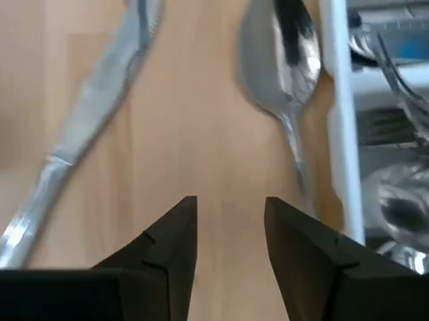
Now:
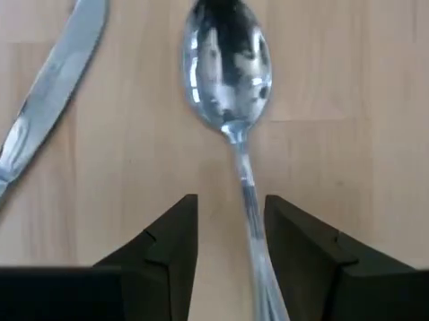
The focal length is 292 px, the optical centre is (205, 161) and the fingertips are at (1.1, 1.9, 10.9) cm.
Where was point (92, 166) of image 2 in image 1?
[147, 151]
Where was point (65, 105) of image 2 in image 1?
[121, 93]
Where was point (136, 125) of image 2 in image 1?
[190, 112]
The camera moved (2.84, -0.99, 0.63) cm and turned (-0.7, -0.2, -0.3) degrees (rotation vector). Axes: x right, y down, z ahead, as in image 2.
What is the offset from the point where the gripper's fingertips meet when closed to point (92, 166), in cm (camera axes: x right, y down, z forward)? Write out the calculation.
Same point in image 1: (147, 151)
Lens distortion: small
Corrected for the turn = (147, 151) rotated by (0.7, 0.2, 0.3) degrees = (148, 147)
Parallax in x = 148 - 92 = 56 px
Pixels from centre = 148 - 205 = -57 px
Depth = (focal length · move right - pixels from centre · move ahead) / parallax = (292 · 2.84 - (-57) · 0.63) / 56 = (829.28 - (-35.91)) / 56 = 865.19 / 56 = 15.4 cm
Right of the camera = (x - centre x) · depth / focal length = (92 - 205) · 15.4 / 292 = -6.0 cm
Down from the camera = (y - centre y) · depth / focal length = (166 - 161) · 15.4 / 292 = 0.3 cm
From the fingertips = (right, down, depth) - fingertips = (-6.0, 0.3, 15.4) - (1.1, 1.9, 10.9) = (-7.1, -1.6, 4.5) cm
Between the fingers? no
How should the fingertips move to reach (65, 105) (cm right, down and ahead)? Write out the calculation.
Same point in image 1: (121, 93)
Lens distortion: small
Corrected for the turn = (121, 93) rotated by (0.7, 0.2, 0.3) degrees = (122, 89)
Parallax in x = 122 - 65 = 57 px
Pixels from centre = 122 - 205 = -83 px
Depth = (focal length · move right - pixels from centre · move ahead) / parallax = (292 · 2.84 - (-83) · 0.63) / 57 = (829.28 - (-52.29)) / 57 = 881.57 / 57 = 15.5 cm
Right of the camera = (x - centre x) · depth / focal length = (65 - 205) · 15.5 / 292 = -7.4 cm
Down from the camera = (y - centre y) · depth / focal length = (105 - 161) · 15.5 / 292 = -3.0 cm
From the fingertips = (right, down, depth) - fingertips = (-7.4, -3.0, 15.5) - (1.1, 1.9, 10.9) = (-8.5, -4.9, 4.6) cm
Between the fingers? no
